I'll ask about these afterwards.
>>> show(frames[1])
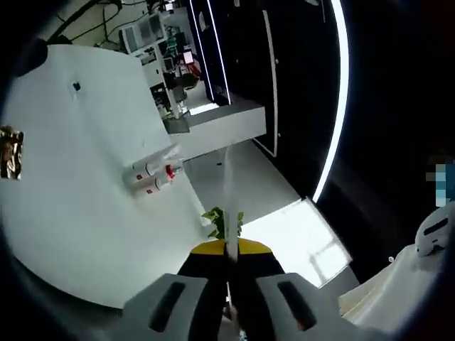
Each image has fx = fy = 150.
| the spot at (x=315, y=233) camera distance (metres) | 2.21 |
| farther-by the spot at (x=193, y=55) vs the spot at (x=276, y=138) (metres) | 0.65 |
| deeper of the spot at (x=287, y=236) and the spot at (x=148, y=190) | spot at (x=287, y=236) |
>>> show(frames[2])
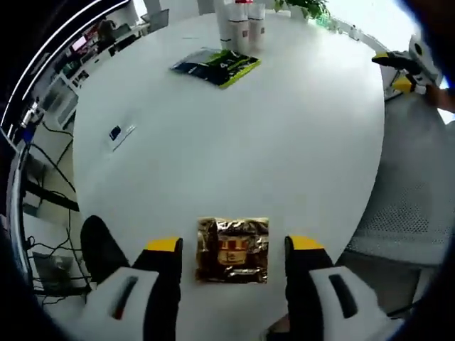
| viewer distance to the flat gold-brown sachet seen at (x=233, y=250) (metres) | 0.11 |
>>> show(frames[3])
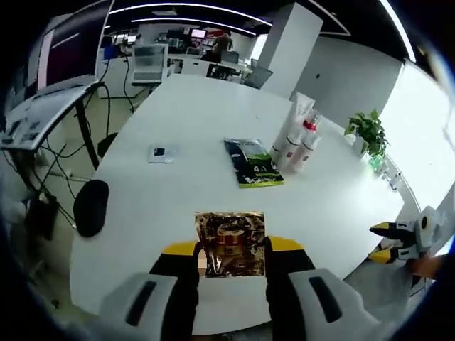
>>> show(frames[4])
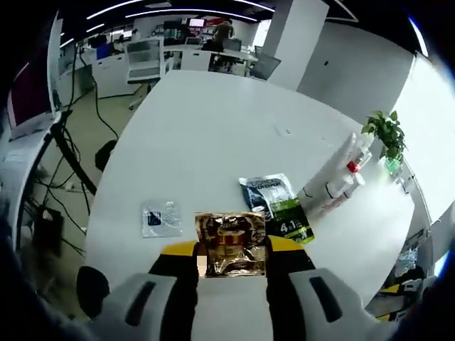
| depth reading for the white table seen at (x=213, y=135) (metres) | 0.36 |
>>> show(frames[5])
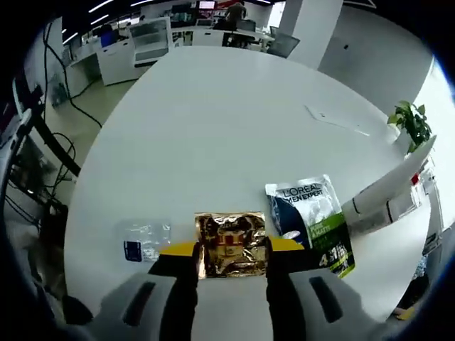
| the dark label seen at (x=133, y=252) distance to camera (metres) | 0.12 |
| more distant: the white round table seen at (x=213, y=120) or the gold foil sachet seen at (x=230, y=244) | white round table |
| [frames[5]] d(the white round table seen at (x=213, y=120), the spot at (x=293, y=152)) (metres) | 0.14 |
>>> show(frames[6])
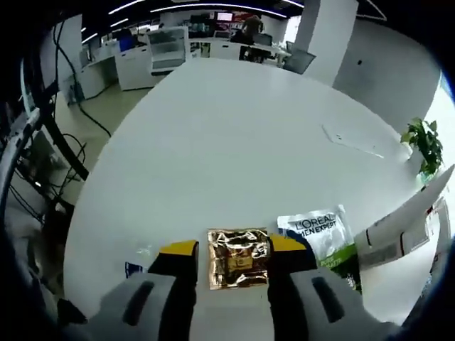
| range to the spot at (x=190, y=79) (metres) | 0.38 |
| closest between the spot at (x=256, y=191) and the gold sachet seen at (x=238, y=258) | gold sachet seen at (x=238, y=258) |
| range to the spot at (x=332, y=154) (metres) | 0.25 |
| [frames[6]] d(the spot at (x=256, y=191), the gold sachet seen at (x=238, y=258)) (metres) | 0.08 |
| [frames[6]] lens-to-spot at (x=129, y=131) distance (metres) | 0.22 |
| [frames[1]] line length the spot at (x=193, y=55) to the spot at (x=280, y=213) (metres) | 5.39 |
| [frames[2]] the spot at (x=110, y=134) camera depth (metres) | 0.17 |
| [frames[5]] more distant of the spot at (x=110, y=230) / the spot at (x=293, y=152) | spot at (x=293, y=152) |
